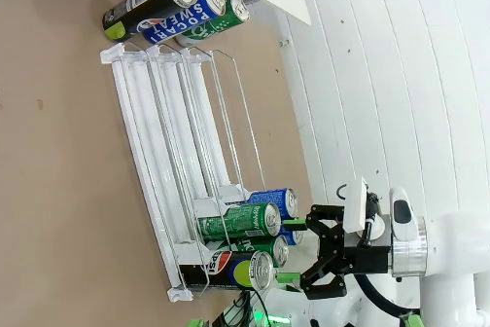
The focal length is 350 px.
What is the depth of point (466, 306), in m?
0.457
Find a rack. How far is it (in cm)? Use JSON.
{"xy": [187, 186], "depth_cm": 55.5}
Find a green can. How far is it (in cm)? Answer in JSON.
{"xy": [258, 220], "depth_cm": 50.8}
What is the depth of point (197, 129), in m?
0.594
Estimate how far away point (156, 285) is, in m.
0.498
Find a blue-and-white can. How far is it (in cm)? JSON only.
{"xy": [284, 197], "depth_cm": 57.5}
